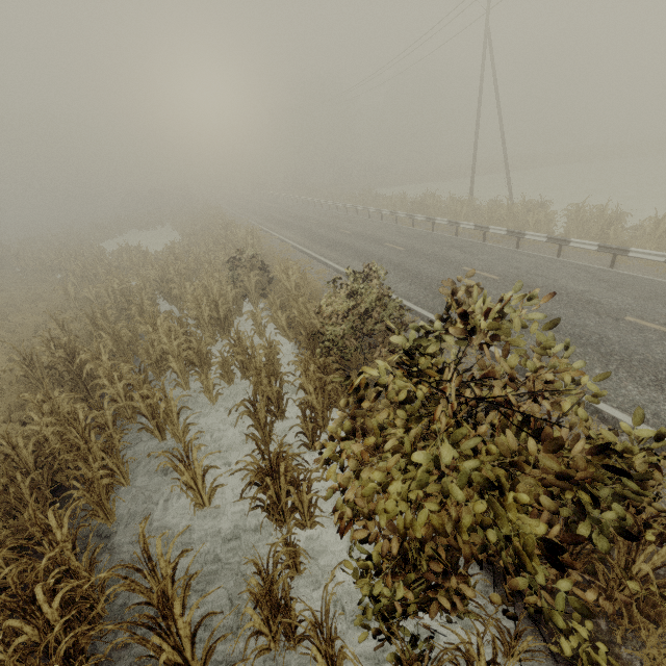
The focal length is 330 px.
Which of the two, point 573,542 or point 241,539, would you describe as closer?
point 573,542

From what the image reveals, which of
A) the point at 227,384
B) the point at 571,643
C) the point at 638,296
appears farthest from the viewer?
the point at 638,296

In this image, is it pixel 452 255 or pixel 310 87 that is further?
pixel 310 87

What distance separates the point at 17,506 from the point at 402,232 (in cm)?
1989

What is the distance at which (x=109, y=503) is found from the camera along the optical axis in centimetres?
628

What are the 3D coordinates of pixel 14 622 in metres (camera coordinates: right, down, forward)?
(-3.26, 2.96, 3.41)

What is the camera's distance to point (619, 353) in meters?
7.57

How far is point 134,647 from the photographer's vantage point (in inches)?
170

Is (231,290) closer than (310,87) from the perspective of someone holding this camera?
Yes

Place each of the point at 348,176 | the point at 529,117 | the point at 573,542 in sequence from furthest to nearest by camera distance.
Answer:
the point at 529,117 → the point at 348,176 → the point at 573,542

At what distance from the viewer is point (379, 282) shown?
24.7ft

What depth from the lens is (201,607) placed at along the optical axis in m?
4.68

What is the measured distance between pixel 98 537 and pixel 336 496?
4.12 metres

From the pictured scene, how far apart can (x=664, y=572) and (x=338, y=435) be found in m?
4.36

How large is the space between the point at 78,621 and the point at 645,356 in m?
11.1

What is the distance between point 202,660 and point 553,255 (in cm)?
1685

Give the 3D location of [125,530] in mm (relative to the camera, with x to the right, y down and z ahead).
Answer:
(-3602, 3421, 5777)

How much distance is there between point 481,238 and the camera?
1791 centimetres

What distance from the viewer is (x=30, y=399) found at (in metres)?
6.23

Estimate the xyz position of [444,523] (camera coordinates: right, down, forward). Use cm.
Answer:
(95, 162, 282)
